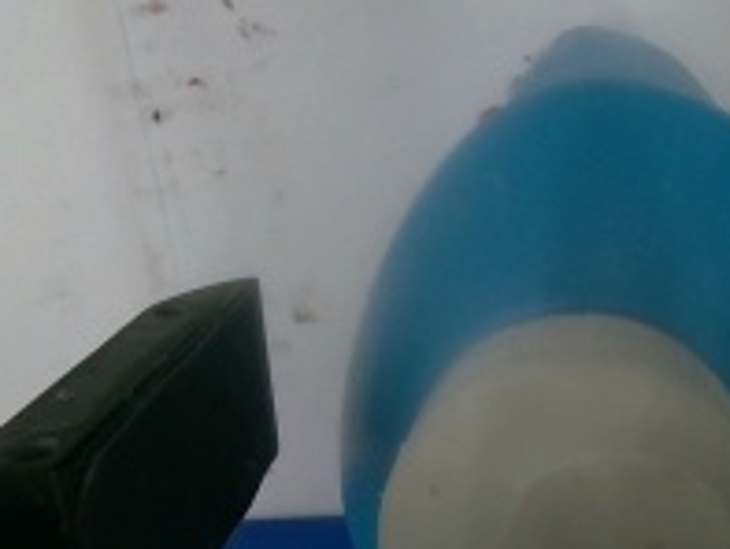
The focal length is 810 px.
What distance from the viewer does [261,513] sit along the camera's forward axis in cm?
29.8

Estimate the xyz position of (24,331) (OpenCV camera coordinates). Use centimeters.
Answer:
(-11.0, 1.9, 29.4)

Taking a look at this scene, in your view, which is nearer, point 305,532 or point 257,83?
point 257,83

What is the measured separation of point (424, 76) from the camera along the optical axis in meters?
0.24

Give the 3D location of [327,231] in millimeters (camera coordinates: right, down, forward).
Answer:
(-11, -14, 264)

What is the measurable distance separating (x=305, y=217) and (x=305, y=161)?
0.02 m

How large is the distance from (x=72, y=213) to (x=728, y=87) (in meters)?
0.21

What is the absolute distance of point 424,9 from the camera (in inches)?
9.38

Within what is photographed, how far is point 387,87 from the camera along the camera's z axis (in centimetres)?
24.7

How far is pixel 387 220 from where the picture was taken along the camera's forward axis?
259mm

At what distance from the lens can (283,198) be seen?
0.26m

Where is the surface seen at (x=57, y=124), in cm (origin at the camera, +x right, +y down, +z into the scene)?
(-9.1, -4.6, 26.9)

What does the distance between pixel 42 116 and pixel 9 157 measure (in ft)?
0.06

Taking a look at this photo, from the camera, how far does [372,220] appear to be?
260 mm

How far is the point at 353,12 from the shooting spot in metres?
0.24

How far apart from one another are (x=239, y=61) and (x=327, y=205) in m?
0.05

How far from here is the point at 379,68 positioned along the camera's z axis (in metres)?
0.25

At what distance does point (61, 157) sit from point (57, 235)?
2.5 centimetres

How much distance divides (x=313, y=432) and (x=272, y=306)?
4.6 centimetres
